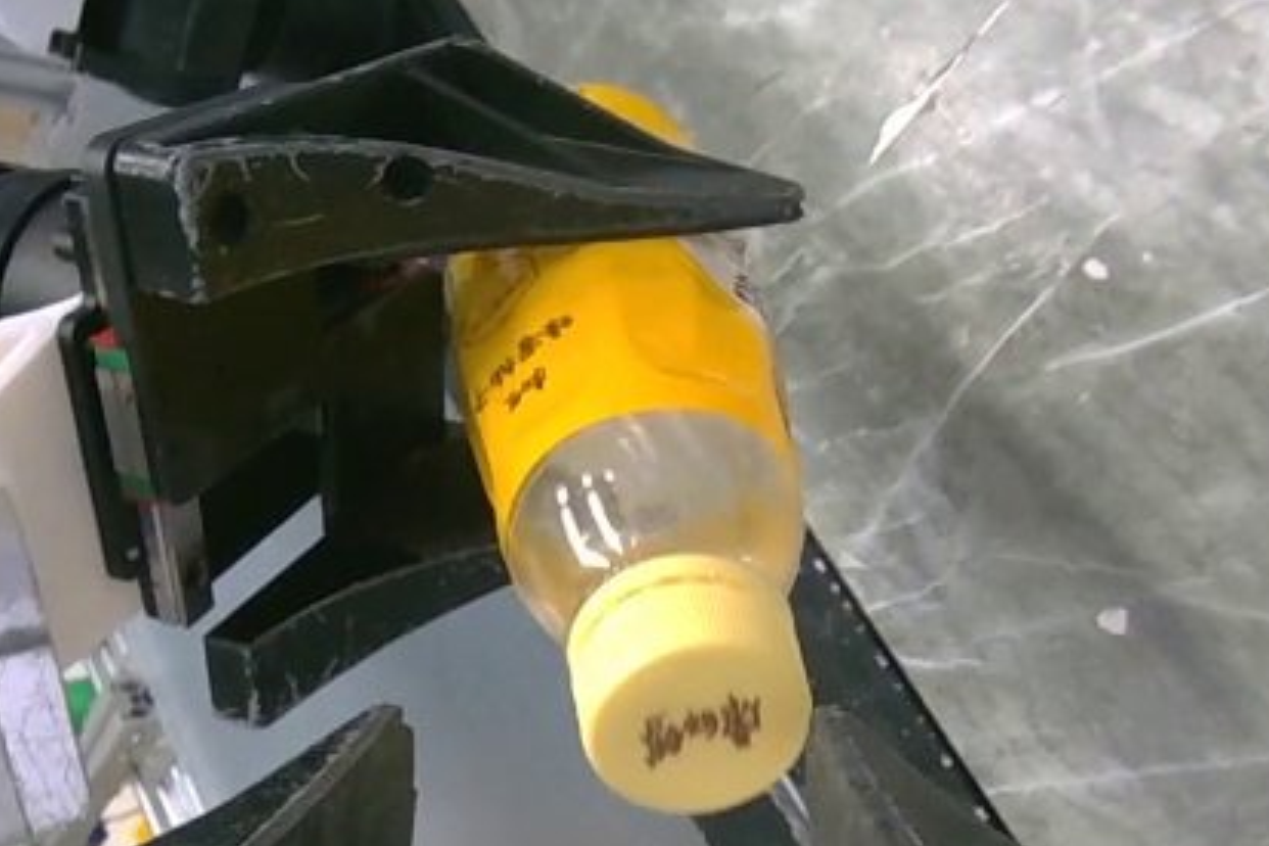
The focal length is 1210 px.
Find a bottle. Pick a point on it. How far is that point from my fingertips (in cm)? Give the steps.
Where the fingertips would meet: pixel (607, 729), depth ≈ 14.9 cm
Bottle: pixel (617, 369), depth ≈ 18.7 cm
Ahead = object depth − fingertip depth = 18.7 − 14.9 = 3.8 cm
Right of the fingertips ≈ 0.0 cm
Down from the fingertips ≈ -5.1 cm
Distance = √(ahead² + right² + down²) = √(3.8² + 0.0² + (-5.1)²) = 6.4 cm
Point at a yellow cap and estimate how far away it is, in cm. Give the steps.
Location: (685, 669)
Opposite edges: (664, 557), (715, 810)
Span in pixels = √((715 − 664)² + (810 − 557)²) = 258 px
True span ≈ 3.3 cm
Depth = focal length × true span ÷ span in pixels = 1210 × 3.3 ÷ 258 = 15.5 cm
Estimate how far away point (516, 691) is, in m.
0.557
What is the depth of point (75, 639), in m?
0.201
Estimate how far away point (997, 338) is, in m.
0.385
